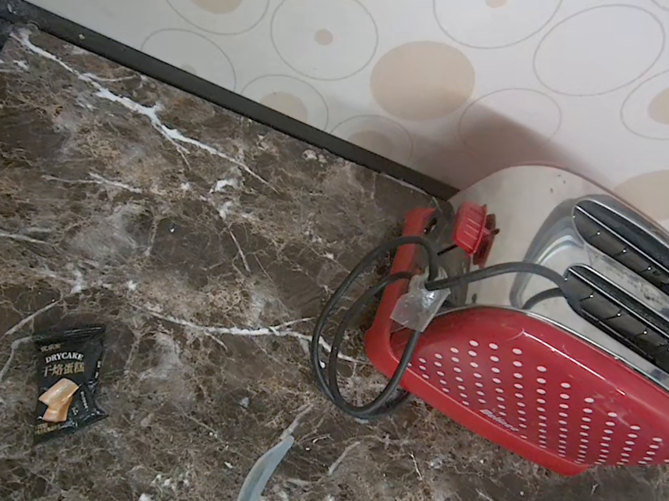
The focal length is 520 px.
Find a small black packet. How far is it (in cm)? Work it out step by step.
Location: (68, 410)
Endpoints: (39, 384), (98, 383)
Size in the image = sqrt((98 - 39)^2 + (384 - 383)^2) = 59 px
True size ≈ 4.2 cm
Depth = focal length * true size / size in the image = 520 * 4.2 / 59 = 37.0 cm
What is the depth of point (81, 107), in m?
0.496
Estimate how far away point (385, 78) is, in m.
0.547
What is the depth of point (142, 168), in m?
0.499
